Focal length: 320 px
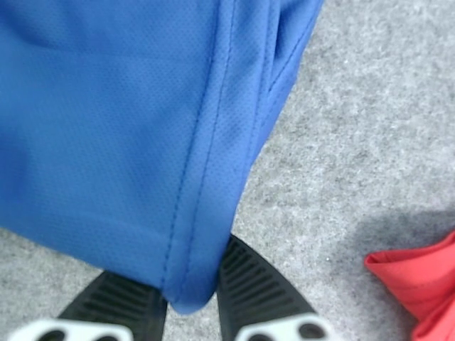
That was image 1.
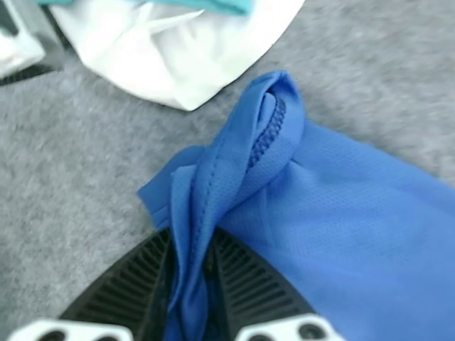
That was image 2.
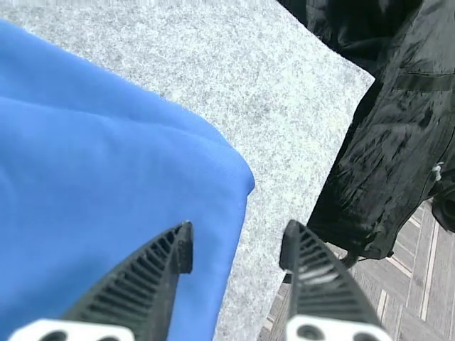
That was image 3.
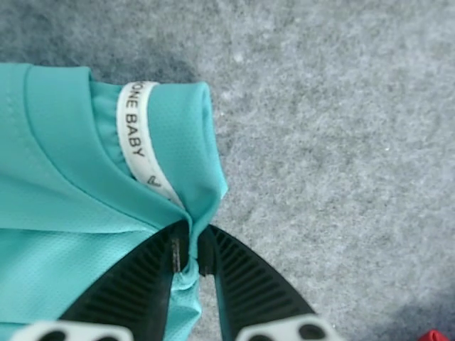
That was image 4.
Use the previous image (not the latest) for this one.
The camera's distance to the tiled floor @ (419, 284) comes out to 124.7 cm.
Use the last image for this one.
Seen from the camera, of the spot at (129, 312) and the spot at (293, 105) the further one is the spot at (293, 105).
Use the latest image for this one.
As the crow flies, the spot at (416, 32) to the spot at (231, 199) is 9.6 cm.
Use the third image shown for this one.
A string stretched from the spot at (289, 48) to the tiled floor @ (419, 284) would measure 130.4 cm.
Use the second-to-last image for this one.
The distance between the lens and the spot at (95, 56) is 21.5 cm.
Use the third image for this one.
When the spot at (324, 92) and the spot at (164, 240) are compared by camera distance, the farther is the spot at (324, 92).
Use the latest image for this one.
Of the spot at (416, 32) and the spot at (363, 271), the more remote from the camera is the spot at (363, 271).
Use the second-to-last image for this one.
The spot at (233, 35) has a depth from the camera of 27.7 cm.
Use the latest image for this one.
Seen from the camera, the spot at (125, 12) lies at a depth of 11.8 cm.
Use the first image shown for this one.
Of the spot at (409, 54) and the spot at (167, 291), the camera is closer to the spot at (167, 291).
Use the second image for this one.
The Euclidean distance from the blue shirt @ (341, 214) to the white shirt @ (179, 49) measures 13.7 cm.
